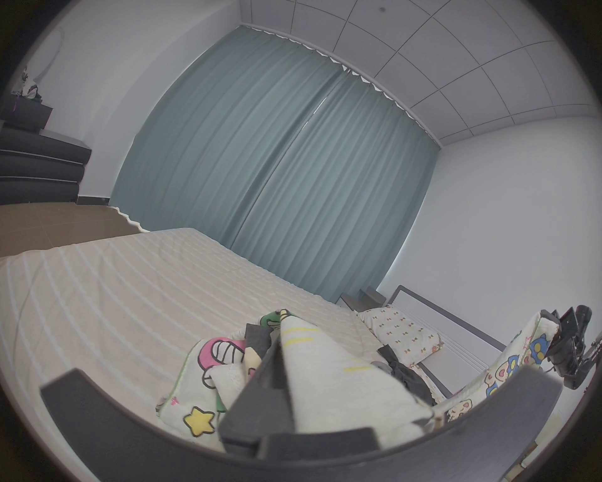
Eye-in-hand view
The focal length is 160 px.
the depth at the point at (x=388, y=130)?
154.9 cm
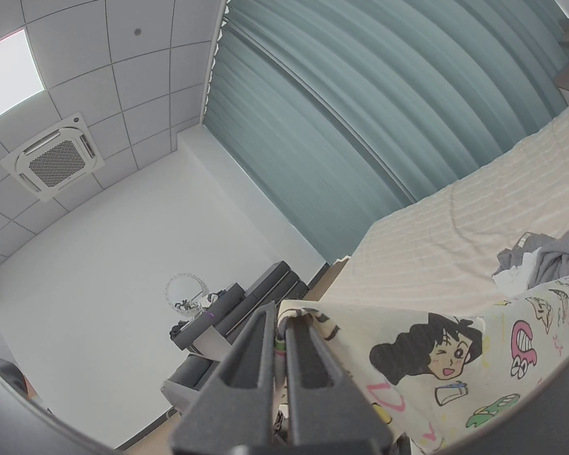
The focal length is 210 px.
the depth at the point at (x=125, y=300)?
225.9 cm
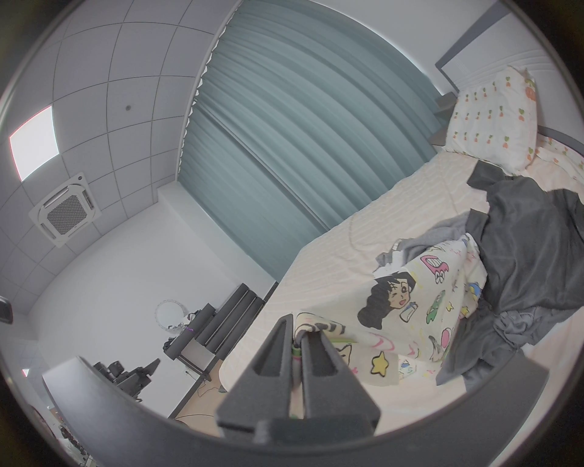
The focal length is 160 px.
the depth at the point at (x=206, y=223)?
269.4 cm
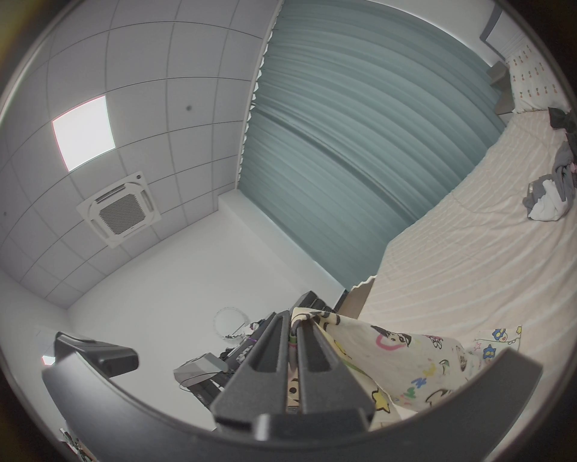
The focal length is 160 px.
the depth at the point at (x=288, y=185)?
221.4 cm
